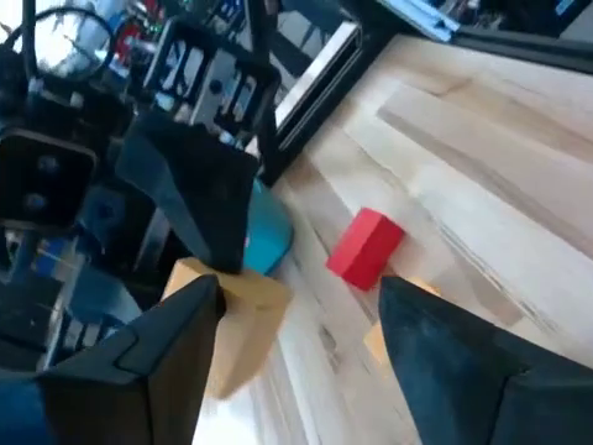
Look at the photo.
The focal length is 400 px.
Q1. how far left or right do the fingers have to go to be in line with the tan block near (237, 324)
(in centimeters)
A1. left by 1.8 cm

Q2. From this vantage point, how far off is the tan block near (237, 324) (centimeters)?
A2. about 11.4 cm

